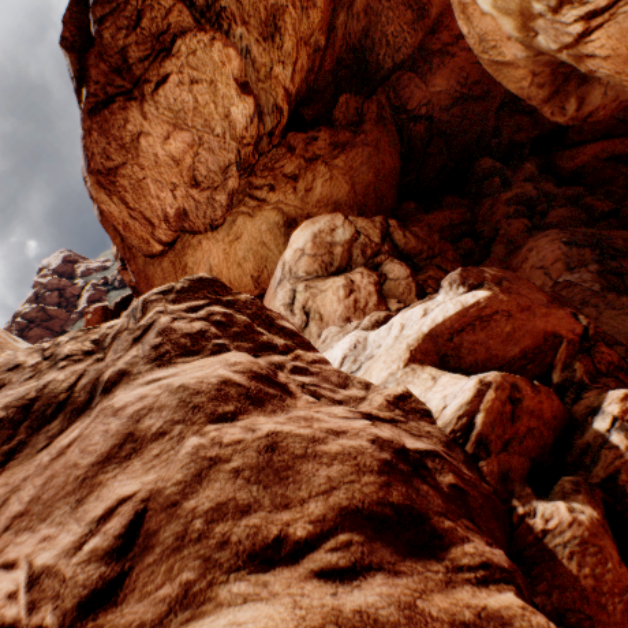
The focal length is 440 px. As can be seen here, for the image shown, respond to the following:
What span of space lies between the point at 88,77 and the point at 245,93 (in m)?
10.5

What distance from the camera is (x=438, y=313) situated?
13.3 metres

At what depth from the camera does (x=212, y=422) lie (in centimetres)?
828

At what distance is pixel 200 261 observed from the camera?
104 ft

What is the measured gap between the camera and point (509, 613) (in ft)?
18.9

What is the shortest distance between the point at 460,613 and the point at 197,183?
27.9 meters

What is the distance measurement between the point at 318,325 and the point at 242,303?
9389mm

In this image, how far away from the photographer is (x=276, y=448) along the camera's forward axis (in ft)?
25.0

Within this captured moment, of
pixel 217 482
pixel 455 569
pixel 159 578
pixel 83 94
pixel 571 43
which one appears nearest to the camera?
pixel 159 578

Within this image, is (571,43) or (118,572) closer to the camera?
(118,572)

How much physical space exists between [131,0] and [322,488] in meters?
28.6

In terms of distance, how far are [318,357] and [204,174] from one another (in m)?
19.4

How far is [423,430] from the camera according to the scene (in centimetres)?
1026

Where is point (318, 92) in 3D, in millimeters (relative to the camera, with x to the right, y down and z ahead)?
(225, -16037, 32332)

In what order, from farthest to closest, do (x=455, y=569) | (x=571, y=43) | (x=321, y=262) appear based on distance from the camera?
(x=321, y=262) → (x=571, y=43) → (x=455, y=569)

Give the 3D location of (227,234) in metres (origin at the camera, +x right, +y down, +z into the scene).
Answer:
(-6.36, -5.75, 31.44)

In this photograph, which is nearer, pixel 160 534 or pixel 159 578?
pixel 159 578

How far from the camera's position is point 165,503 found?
6746 mm

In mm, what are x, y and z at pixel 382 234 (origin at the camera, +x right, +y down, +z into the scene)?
(4426, -5219, 29309)

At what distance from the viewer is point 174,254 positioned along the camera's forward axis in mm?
31783

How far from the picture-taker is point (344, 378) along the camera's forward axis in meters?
12.9

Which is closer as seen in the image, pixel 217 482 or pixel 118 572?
pixel 118 572

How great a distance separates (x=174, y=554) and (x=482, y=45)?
19552mm
